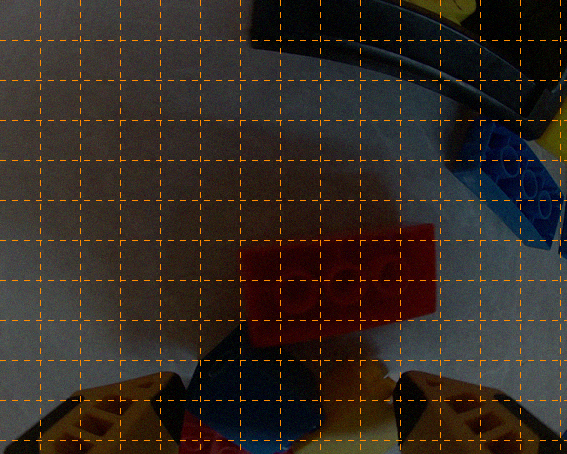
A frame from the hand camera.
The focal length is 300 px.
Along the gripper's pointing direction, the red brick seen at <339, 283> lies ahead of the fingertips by 0.6 in.
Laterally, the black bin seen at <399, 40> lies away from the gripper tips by 1.7 in to the right.
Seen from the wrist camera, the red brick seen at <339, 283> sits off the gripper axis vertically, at 1.0 in up.
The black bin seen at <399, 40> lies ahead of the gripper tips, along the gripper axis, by 1.0 in.
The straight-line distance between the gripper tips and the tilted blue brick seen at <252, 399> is 0.4 in.
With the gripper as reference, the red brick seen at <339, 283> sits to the right.
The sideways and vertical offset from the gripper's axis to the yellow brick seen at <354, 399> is 1.2 in to the right and 0.3 in down.
